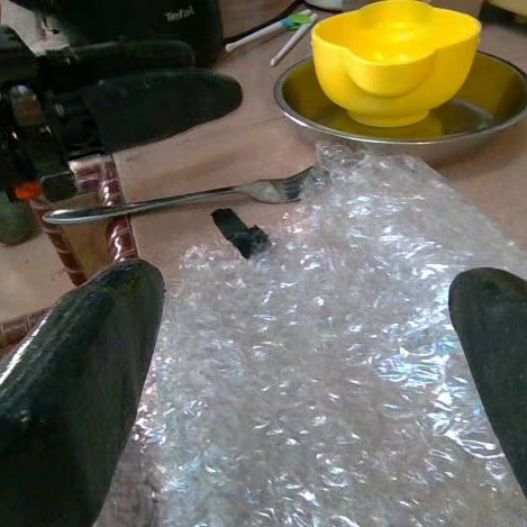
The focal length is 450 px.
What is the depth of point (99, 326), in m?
0.070
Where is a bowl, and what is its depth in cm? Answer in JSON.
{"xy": [392, 66], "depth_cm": 24.4}
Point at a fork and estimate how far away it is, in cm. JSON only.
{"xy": [280, 190], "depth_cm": 27.0}
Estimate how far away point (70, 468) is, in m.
0.060
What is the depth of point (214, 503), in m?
0.123
